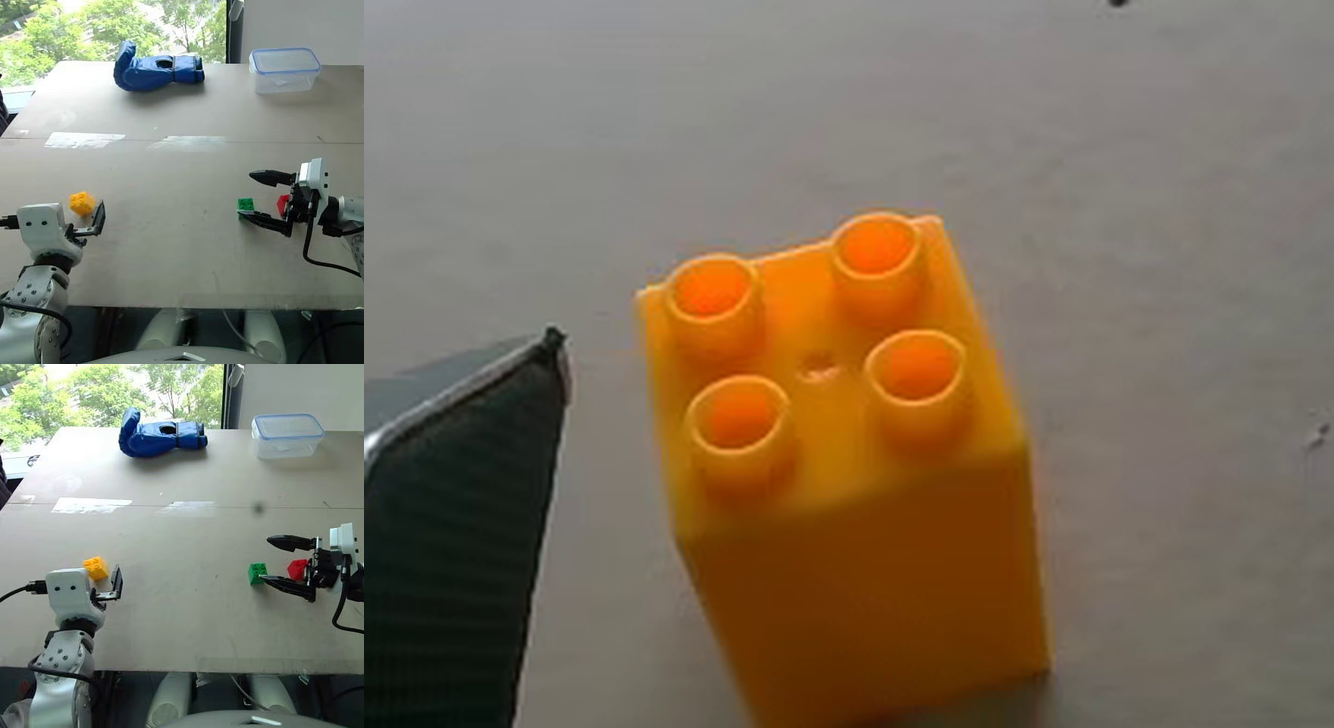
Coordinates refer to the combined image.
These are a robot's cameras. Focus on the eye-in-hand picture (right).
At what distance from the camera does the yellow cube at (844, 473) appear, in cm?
Maybe 12.5 centimeters.
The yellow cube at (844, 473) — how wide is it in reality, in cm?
About 3.1 centimeters across.
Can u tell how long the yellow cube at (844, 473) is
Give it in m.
Around 0.048 meters, longest side.
